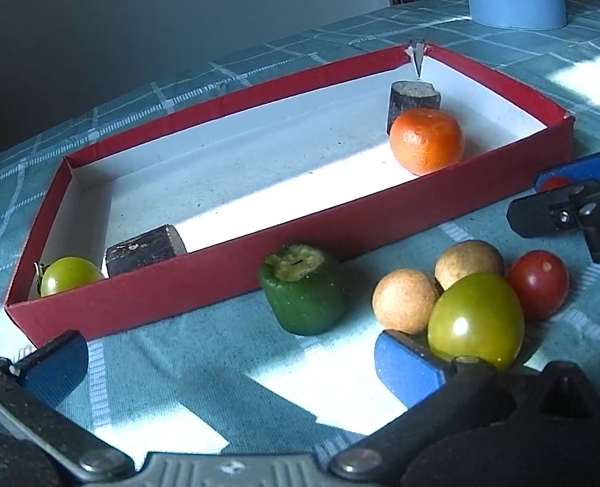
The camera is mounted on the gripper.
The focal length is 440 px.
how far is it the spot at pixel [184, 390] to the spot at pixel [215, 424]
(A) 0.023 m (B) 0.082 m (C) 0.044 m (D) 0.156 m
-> A
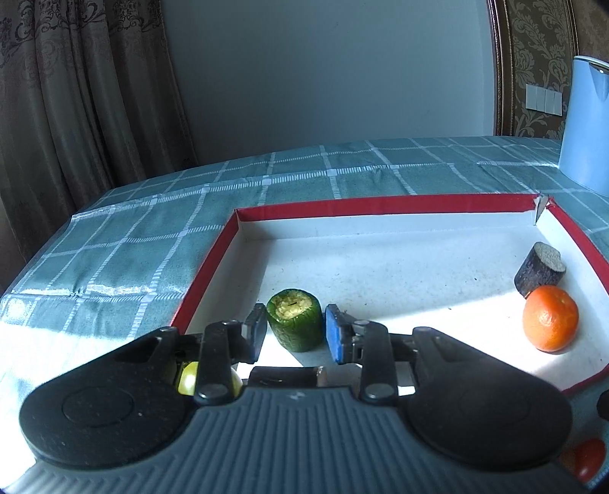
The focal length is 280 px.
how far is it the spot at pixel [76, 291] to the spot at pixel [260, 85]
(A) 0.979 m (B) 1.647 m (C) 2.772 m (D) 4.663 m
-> A
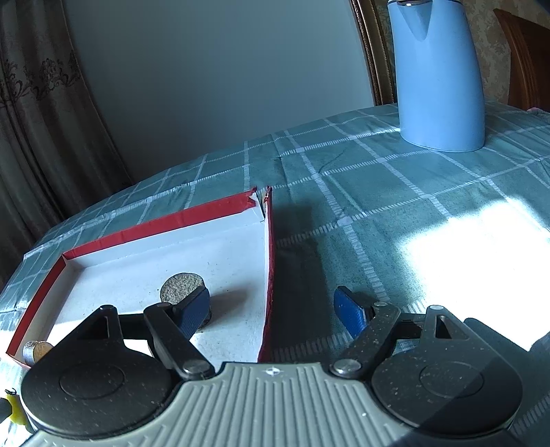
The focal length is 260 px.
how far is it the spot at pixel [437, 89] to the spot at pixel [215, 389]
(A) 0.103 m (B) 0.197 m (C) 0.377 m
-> C
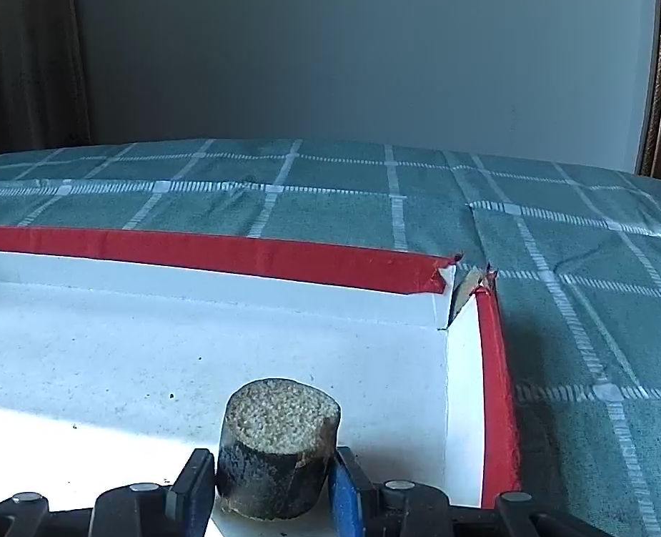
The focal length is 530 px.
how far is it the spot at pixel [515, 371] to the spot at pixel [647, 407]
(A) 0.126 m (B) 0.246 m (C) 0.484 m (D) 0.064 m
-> D
